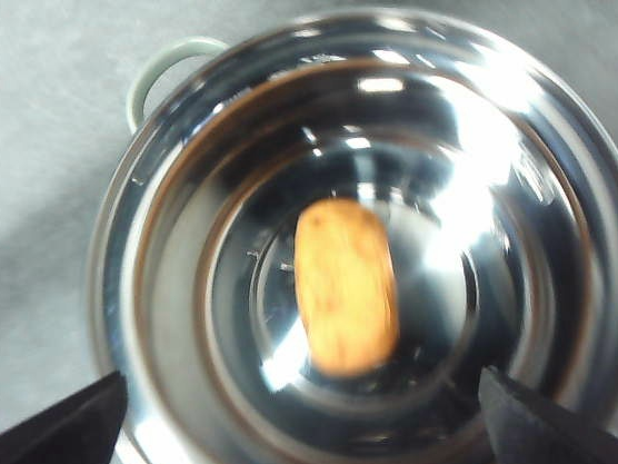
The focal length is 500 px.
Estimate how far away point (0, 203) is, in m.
0.412
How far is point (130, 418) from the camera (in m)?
0.214
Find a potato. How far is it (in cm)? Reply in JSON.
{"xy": [345, 283], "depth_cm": 24.5}
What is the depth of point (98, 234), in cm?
23.6
